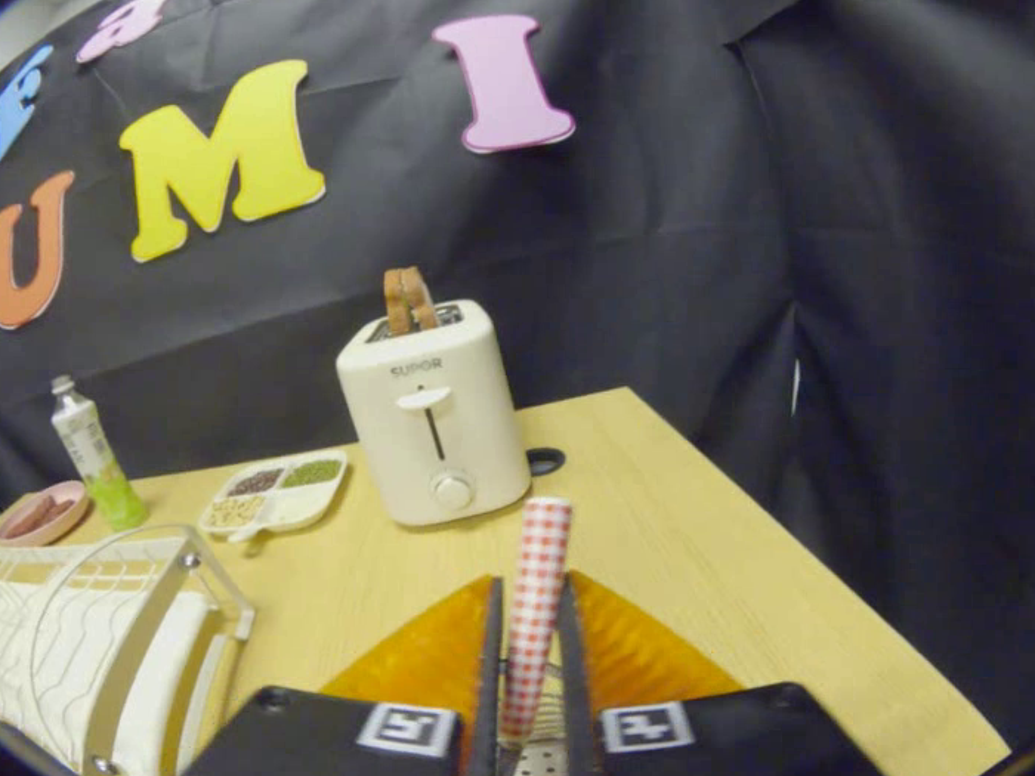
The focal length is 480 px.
What width must the gripper clear to close on the white toaster (inches)? Answer in a sentence.
A gripper closing on the white toaster needs an opening of about 4.5 inches.
